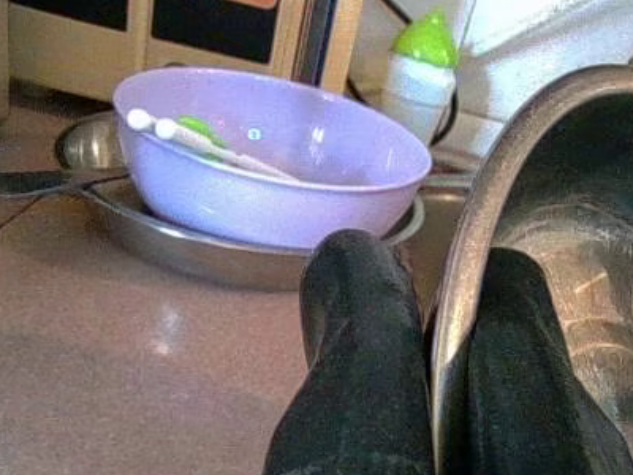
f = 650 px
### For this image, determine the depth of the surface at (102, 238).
~30 cm

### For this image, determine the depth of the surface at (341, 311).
~8 cm

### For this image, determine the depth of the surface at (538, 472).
~6 cm

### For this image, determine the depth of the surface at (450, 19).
~54 cm

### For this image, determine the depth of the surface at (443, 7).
~54 cm

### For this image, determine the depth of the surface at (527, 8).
~53 cm

